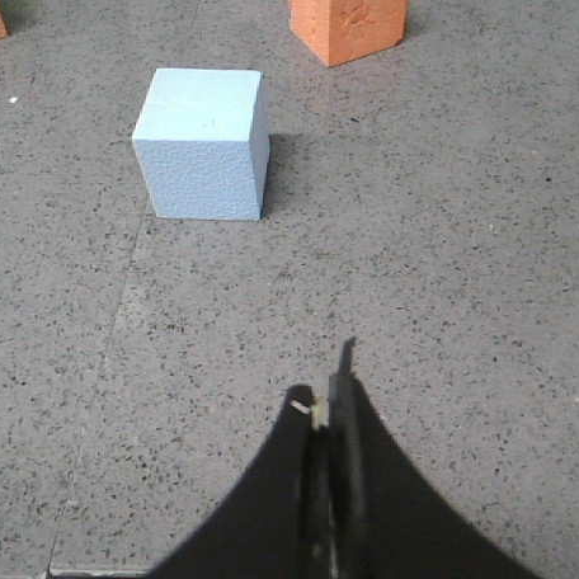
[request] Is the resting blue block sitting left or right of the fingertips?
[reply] left
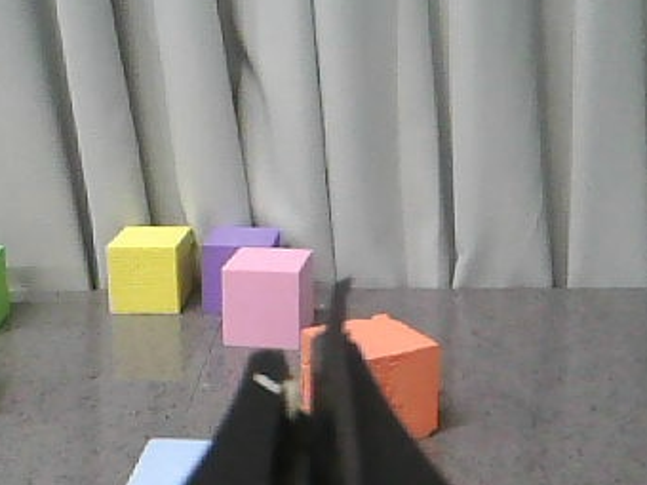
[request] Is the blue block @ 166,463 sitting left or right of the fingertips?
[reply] left
